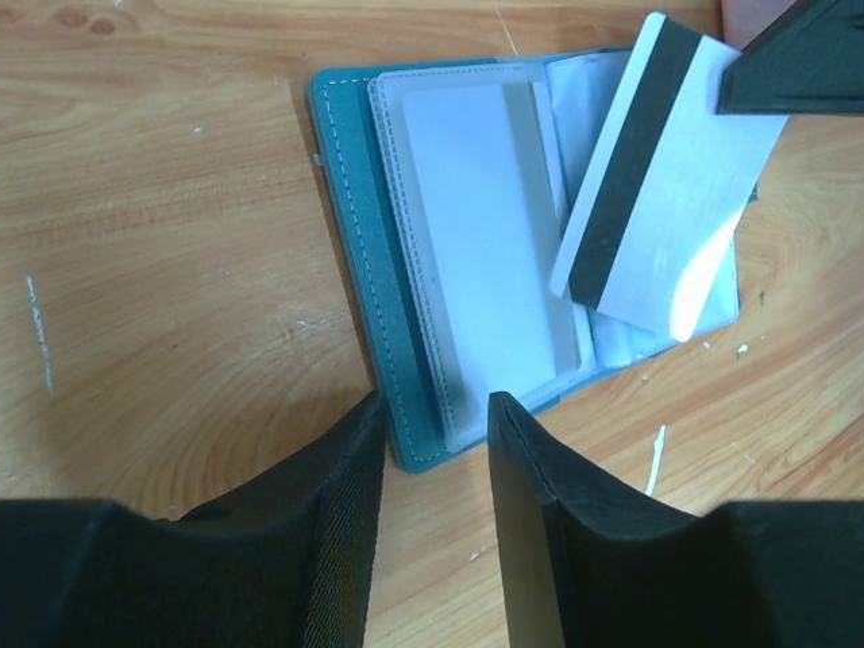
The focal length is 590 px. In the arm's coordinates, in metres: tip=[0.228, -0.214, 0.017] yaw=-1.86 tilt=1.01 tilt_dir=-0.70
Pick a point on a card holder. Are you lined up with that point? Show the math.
Card holder: at (462, 270)
Going straight down, the gripper lands at: (428, 401)
Gap right in the image ≈ 0.008 m
Gap up in the image ≈ 0.035 m
Image right, in the arm's axes = (cos(yaw), sin(yaw)) = (cos(-1.86), sin(-1.86)) = (-0.285, -0.958)
Image up, in the arm's axes = (-sin(yaw), cos(yaw)) = (0.958, -0.285)
Move = gap right × image right + gap up × image up = 0.008 × (-0.285, -0.958) + 0.035 × (0.958, -0.285) = (0.031, -0.018) m
Target = tip + move = (0.228, -0.214) + (0.031, -0.018) = (0.259, -0.232) m
Length of the move = √(0.031² + (-0.018)²) = 0.036 m
Lined up (within 0.02 m)? 0.036 ≥ 0.02, so no
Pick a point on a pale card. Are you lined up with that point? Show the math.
Pale card: at (664, 189)
Going straight down, the gripper lands at: (428, 401)
Gap right in the image ≈ 0.071 m
Gap up in the image ≈ 0.062 m
Image right, in the arm's axes = (cos(yaw), sin(yaw)) = (cos(-1.86), sin(-1.86)) = (-0.285, -0.958)
Image up, in the arm's axes = (-sin(yaw), cos(yaw)) = (0.958, -0.285)
Move = gap right × image right + gap up × image up = 0.071 × (-0.285, -0.958) + 0.062 × (0.958, -0.285) = (0.039, -0.086) m
Target = tip + move = (0.228, -0.214) + (0.039, -0.086) = (0.267, -0.300) m
Length of the move = √(0.039² + (-0.086)²) = 0.094 m
Lined up (within 0.02 m)? 0.094 ≥ 0.02, so no
